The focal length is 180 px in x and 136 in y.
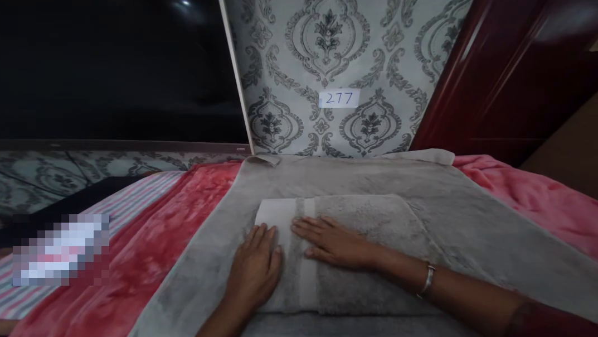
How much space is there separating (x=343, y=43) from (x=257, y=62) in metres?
0.247

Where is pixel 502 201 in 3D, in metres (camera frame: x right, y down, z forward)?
(0.610, 0.127, 0.511)

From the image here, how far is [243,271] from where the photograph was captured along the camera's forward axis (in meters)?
0.296

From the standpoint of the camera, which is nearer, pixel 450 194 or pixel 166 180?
pixel 450 194

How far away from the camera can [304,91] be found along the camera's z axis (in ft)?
1.785

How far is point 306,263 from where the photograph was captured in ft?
1.056

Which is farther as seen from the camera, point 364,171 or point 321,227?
point 364,171

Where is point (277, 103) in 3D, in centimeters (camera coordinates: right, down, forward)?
(-6.8, -27.5, 57.2)

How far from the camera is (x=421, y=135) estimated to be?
0.632 metres

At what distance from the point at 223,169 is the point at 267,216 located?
32.1 cm

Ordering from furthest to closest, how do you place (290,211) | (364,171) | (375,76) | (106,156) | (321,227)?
1. (106,156)
2. (364,171)
3. (375,76)
4. (290,211)
5. (321,227)

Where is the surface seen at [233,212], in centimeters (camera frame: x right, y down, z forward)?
(-16.7, 14.7, 47.6)

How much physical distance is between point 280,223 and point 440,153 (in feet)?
2.122

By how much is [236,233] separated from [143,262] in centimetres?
16.8

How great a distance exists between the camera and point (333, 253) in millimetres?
321

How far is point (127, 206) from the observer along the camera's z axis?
543mm

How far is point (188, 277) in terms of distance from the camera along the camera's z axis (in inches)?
13.14

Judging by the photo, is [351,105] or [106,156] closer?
[351,105]

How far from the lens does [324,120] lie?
2.002 feet

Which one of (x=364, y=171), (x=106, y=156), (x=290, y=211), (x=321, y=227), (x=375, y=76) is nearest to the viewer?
(x=321, y=227)

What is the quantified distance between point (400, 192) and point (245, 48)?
69.3 centimetres

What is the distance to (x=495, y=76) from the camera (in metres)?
0.483

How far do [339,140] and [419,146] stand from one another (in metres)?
0.316
